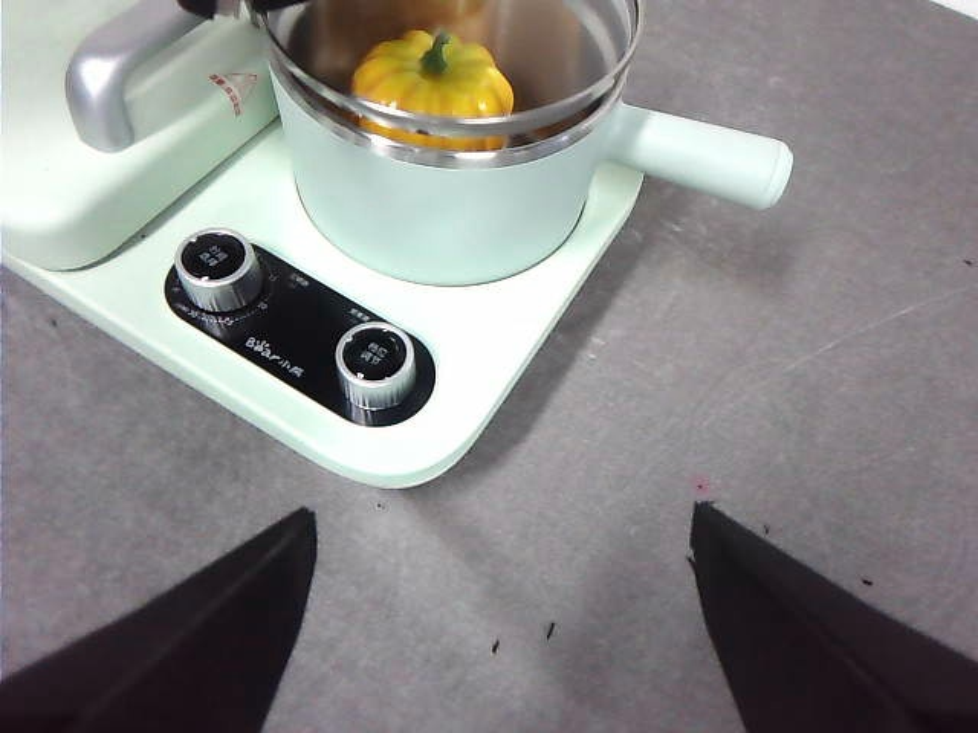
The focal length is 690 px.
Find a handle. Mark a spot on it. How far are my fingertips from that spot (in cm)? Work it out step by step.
Where the fingertips would meet: pixel (506, 529), depth ≈ 12.3 cm
Handle: pixel (738, 167), depth ≈ 30.8 cm
Forward = object depth − fingertip depth = 30.8 − 12.3 = 18.5 cm
Right of the fingertips ≈ 10.5 cm
Down from the fingertips ≈ -11.7 cm
Total distance = √(forward² + right² + down²) = √(18.5² + 10.5² + (-11.7)²) = 24.3 cm
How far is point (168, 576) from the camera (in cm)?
30.8
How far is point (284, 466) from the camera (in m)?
0.339
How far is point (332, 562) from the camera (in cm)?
31.9
